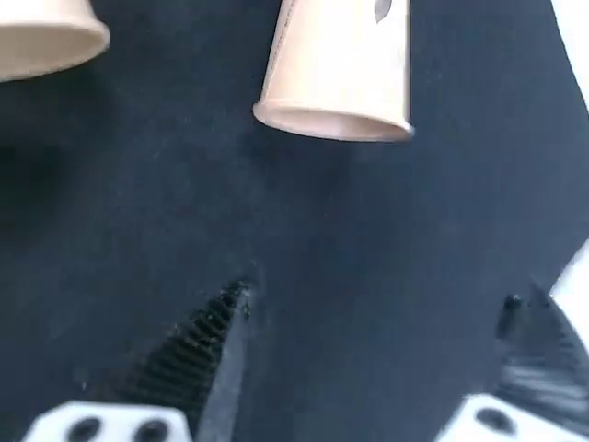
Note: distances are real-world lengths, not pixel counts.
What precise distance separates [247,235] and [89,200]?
0.251 ft

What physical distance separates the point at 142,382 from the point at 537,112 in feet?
1.172

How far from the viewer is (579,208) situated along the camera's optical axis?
403 millimetres

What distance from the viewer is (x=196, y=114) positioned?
206mm

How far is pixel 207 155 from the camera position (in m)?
0.209

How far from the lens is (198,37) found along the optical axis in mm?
196

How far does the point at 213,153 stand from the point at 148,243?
0.055m

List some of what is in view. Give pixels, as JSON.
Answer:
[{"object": "paper cup", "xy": [336, 65]}]

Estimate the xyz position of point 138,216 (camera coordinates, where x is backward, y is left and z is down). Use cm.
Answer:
(-19.0, 6.8, 0.1)

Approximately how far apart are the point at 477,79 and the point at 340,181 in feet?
0.437

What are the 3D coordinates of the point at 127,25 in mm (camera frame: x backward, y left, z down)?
(-180, 69, -81)

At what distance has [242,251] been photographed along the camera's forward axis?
22.0 centimetres

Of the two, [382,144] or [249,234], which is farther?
[382,144]

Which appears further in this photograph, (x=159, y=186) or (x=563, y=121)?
(x=563, y=121)

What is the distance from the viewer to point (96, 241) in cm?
18.3

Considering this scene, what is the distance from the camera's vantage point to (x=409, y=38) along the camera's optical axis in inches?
9.93

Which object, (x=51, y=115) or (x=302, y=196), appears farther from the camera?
(x=302, y=196)

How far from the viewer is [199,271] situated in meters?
0.209
